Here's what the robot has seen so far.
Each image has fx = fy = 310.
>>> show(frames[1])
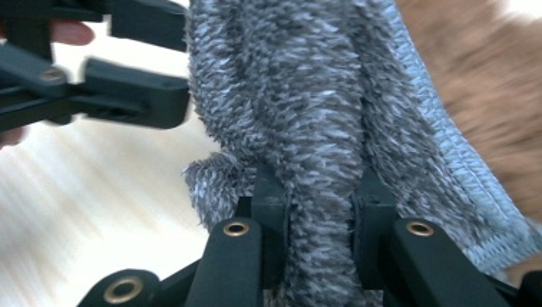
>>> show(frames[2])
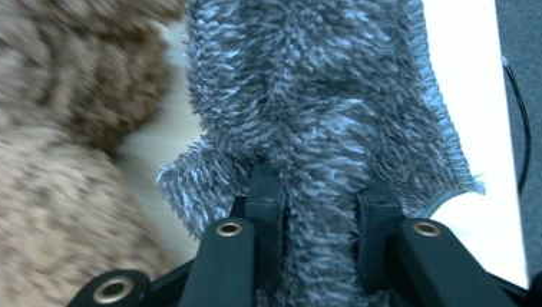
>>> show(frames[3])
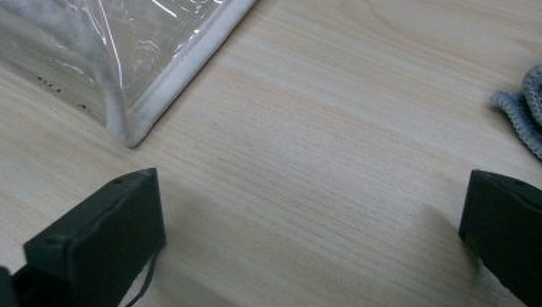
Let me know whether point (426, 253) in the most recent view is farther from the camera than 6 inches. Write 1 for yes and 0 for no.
0
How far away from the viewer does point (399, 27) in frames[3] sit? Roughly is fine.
approximately 5 inches
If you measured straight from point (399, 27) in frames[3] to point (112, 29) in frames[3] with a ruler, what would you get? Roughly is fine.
approximately 5 inches
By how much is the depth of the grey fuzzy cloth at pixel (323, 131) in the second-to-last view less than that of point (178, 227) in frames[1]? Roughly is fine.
5 inches
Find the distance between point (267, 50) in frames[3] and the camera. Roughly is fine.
approximately 5 inches
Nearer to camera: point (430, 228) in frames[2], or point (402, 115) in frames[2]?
point (430, 228) in frames[2]
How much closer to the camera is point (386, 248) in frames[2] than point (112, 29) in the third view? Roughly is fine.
3 inches
